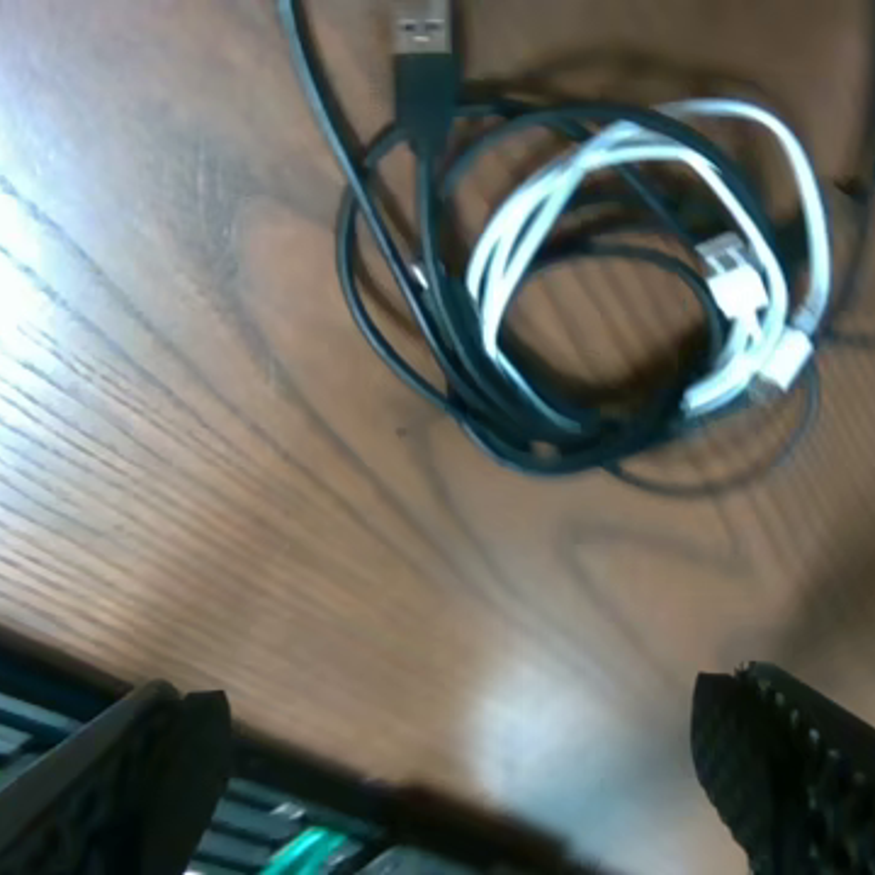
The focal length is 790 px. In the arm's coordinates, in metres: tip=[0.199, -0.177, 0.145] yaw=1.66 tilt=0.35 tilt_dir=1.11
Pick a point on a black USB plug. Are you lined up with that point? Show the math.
Black USB plug: at (441, 88)
Going straight down, the gripper lands at: (281, 237)
Gap right in the picture ≈ 0.044 m
Gap up in the picture ≈ 0.036 m
Picture right, in the arm's axes = (cos(yaw), sin(yaw)) = (cos(1.66), sin(1.66)) = (-0.089, 0.996)
Picture up, in the arm's axes = (-sin(yaw), cos(yaw)) = (-0.996, -0.089)
Move = gap right · picture right + gap up · picture up = 0.044 · (-0.089, 0.996) + 0.036 · (-0.996, -0.089) = (-0.040, 0.041) m
Target = tip + move = (0.199, -0.177) + (-0.040, 0.041) = (0.159, -0.136) m
Distance to move = √((-0.040)² + 0.041²) = 0.057 m
Lined up (within 0.02 m)? 0.057 ≥ 0.02, so no
